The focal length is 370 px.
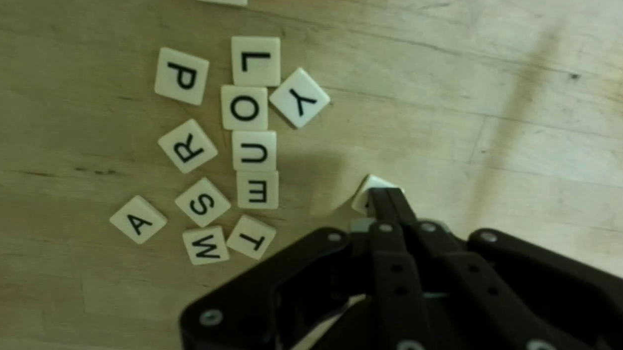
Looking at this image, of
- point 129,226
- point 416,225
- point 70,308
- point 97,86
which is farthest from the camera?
point 70,308

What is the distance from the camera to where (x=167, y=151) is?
0.159 meters

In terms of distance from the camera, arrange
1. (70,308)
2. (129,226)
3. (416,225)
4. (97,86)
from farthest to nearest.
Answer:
(70,308) → (129,226) → (97,86) → (416,225)

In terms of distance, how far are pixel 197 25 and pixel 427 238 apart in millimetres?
116

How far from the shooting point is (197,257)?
180 mm

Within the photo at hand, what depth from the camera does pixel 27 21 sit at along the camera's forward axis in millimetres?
140

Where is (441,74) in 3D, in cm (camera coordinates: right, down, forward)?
(5.4, -4.2, 15.2)

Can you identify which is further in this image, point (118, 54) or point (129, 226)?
point (129, 226)

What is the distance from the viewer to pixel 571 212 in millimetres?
180

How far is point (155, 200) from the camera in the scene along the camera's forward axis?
0.171 meters

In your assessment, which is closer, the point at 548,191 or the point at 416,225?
the point at 416,225

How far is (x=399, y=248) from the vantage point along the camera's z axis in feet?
0.362

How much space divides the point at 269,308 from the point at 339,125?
0.091 meters

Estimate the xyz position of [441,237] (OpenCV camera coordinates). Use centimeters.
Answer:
(4.3, 2.1, 12.1)

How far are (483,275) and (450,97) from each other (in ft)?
0.287

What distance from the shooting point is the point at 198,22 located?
0.465ft

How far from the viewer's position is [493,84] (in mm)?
154

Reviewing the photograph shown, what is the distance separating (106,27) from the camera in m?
0.142

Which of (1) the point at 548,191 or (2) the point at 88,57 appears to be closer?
(2) the point at 88,57

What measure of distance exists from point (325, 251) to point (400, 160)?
0.072 metres

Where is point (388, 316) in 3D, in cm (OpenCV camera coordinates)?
(1.6, 3.0, 7.6)

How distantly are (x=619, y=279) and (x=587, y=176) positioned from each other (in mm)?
93

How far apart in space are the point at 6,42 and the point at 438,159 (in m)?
0.182
